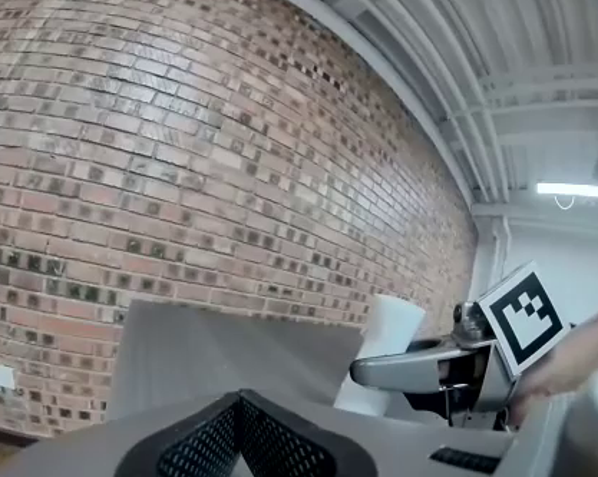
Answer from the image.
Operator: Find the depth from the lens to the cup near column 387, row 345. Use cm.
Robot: 18.8
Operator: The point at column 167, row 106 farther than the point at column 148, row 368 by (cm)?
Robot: 35.7
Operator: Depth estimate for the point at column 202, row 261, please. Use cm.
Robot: 67.8
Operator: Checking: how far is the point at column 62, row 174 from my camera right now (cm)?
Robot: 40.2
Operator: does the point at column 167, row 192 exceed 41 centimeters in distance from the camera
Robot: Yes
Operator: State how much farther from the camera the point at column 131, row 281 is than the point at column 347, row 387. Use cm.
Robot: 34.0
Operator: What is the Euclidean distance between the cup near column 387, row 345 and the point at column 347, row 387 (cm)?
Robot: 5.8
